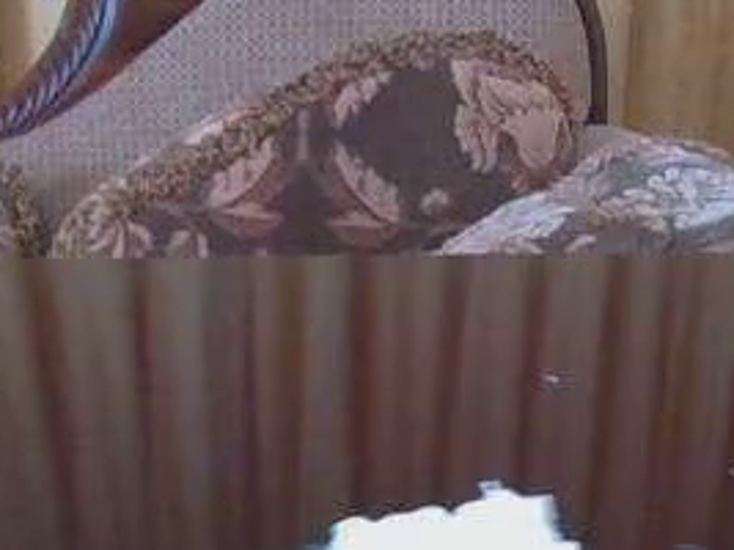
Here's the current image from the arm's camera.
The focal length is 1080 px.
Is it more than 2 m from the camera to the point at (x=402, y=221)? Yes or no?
no
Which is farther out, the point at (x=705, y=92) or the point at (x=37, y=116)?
the point at (x=705, y=92)
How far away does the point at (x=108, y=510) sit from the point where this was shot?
0.3 m
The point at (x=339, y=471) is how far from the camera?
0.3 m
